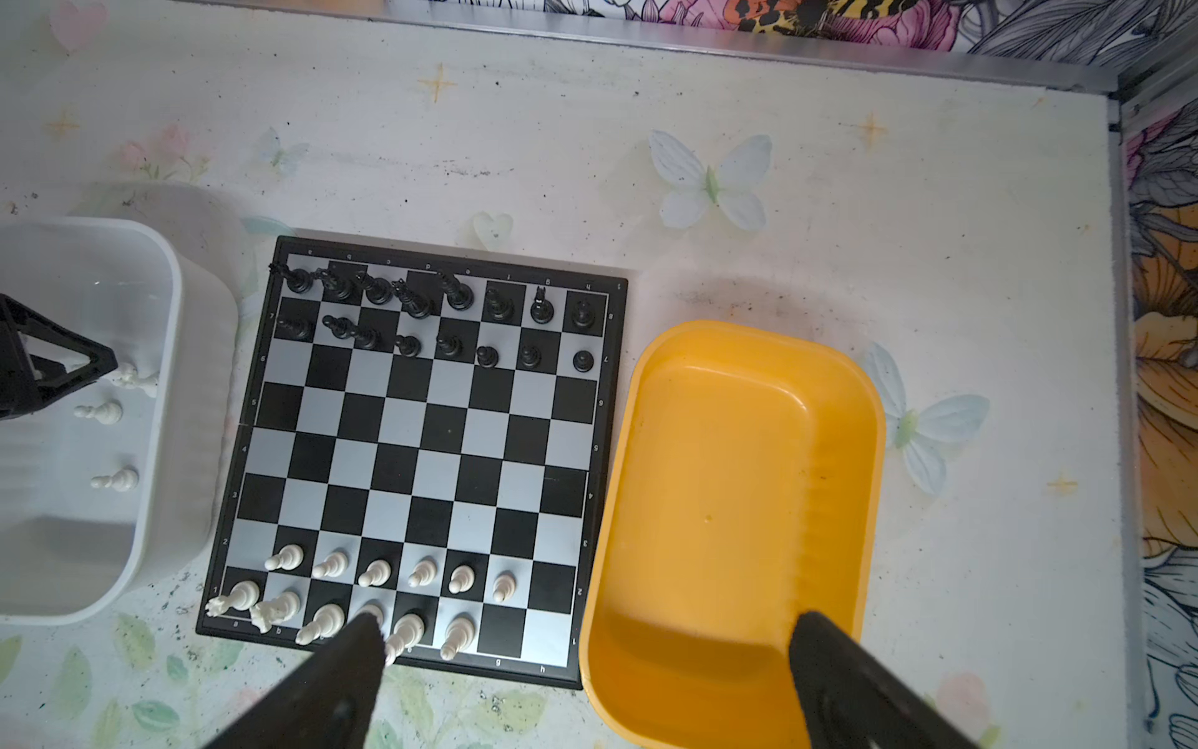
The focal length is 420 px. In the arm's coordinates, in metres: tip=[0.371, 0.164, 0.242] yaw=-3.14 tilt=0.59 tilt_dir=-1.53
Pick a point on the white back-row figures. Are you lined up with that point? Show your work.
White back-row figures: at (457, 635)
Where the gripper would land: (591, 507)
Error right in the picture ≈ -0.090 m
Error up in the picture ≈ -0.077 m
Picture right, in the arm's axes = (cos(yaw), sin(yaw)) = (cos(-3.14), sin(-3.14)) = (-1.000, -0.002)
Picture up, in the arm's axes = (-sin(yaw), cos(yaw)) = (0.002, -1.000)
Move = error right × picture right + error up × picture up = -0.090 × (-1.000, -0.002) + (-0.077) × (0.002, -1.000) = (0.090, 0.077) m
New position = tip + move = (0.371, 0.164) + (0.090, 0.077) = (0.461, 0.241) m
Length of the move = √(0.090² + 0.077²) = 0.118 m
Lined up (within 0.02 m)? 0.118 ≥ 0.02, so no
